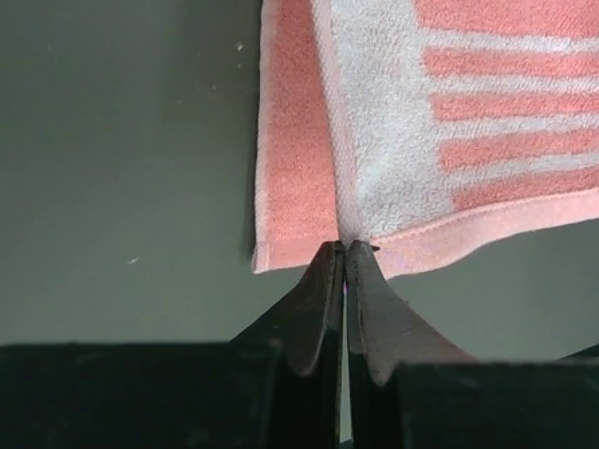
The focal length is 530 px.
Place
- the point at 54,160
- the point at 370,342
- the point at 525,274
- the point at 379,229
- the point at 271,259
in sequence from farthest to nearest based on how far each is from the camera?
the point at 525,274, the point at 271,259, the point at 54,160, the point at 379,229, the point at 370,342

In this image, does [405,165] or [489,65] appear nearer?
[405,165]

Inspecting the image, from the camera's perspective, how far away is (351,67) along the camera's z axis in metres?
0.172

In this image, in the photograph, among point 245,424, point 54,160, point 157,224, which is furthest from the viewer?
point 157,224

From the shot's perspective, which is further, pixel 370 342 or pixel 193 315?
pixel 193 315

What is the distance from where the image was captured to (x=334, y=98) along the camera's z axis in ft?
0.540

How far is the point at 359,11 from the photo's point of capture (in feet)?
0.581

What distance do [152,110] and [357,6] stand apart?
3.25 inches

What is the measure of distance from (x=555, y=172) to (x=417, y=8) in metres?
0.094

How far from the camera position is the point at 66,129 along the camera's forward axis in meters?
0.184

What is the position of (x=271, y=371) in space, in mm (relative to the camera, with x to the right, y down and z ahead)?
(-2, 11, 39)

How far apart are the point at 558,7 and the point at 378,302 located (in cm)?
19.2

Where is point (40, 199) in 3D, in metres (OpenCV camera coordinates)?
(-0.090, -0.009, 0.190)

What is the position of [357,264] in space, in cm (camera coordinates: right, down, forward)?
(1.3, 0.9, 12.2)

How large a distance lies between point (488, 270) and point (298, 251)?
13.0cm

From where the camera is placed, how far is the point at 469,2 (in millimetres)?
199

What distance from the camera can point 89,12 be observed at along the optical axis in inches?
6.73

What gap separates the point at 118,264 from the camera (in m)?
0.212

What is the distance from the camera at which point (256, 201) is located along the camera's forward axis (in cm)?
22.2

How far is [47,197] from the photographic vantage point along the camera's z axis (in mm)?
191

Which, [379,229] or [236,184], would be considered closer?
[379,229]

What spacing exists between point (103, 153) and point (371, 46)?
103 millimetres

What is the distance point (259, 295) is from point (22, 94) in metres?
0.126
